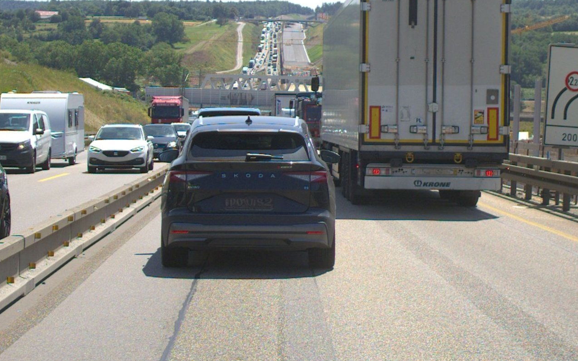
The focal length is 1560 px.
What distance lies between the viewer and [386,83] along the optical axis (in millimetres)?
26176

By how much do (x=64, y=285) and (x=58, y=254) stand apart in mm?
1232

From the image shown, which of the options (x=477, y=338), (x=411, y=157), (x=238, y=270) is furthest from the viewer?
(x=411, y=157)

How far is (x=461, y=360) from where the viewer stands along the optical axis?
33.5 feet

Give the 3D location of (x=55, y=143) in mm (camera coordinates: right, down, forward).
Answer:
(-6980, -1095, 46486)

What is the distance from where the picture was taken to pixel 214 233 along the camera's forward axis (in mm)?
15107

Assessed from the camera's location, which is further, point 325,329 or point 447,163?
point 447,163

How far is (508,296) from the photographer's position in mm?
14244

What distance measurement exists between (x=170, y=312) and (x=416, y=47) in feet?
47.7

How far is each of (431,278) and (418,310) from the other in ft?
8.84

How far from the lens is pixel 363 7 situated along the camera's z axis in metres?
29.7

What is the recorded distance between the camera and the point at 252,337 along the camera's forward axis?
11134 millimetres

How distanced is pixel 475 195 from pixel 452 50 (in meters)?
3.81

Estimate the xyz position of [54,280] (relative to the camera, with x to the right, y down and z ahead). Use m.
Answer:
(-2.19, 0.93, 14.56)

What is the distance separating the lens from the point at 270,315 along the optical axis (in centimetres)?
1241

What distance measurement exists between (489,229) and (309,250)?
848 cm

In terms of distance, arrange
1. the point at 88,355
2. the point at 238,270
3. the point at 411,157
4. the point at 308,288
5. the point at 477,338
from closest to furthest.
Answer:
1. the point at 88,355
2. the point at 477,338
3. the point at 308,288
4. the point at 238,270
5. the point at 411,157

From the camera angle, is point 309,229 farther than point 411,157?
No

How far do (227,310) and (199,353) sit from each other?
97.7 inches

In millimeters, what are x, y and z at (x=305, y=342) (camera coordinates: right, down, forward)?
(119, 1131, 11026)

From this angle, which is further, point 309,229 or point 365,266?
point 365,266

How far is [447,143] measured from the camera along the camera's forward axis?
26.3 m

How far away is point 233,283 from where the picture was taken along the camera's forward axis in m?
14.9
